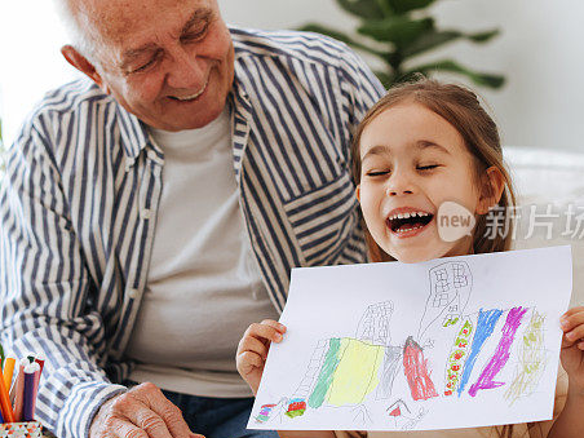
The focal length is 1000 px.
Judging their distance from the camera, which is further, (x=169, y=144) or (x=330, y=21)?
(x=330, y=21)

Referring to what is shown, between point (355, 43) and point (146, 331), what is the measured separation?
1448 mm

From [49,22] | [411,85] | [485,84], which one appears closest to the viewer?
[411,85]

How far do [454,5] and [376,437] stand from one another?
2080 mm

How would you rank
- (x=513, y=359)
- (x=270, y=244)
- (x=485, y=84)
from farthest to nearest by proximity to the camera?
(x=485, y=84), (x=270, y=244), (x=513, y=359)

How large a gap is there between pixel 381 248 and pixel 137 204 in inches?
17.0

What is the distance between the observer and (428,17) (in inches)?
106

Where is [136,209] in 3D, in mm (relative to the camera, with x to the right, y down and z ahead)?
(-227, -13, 1456)

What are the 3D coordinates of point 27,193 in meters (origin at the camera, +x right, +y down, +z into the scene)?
(-0.39, -0.04, 1.45)

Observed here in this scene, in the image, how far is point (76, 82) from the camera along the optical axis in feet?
5.18

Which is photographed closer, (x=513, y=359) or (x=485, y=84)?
(x=513, y=359)

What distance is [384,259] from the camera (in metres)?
1.24

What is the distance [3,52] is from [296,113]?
0.82 metres

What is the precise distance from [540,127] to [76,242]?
5.68ft

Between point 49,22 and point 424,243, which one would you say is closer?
point 424,243

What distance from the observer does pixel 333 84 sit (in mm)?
1532

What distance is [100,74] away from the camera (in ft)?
4.67

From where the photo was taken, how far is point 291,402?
101 cm

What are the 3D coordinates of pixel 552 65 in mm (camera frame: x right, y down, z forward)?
(702, -417, 2791)

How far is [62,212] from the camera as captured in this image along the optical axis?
145 cm

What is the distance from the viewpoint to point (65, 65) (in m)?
2.03

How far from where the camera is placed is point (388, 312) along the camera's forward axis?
1.05 metres

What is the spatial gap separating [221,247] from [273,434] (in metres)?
0.30
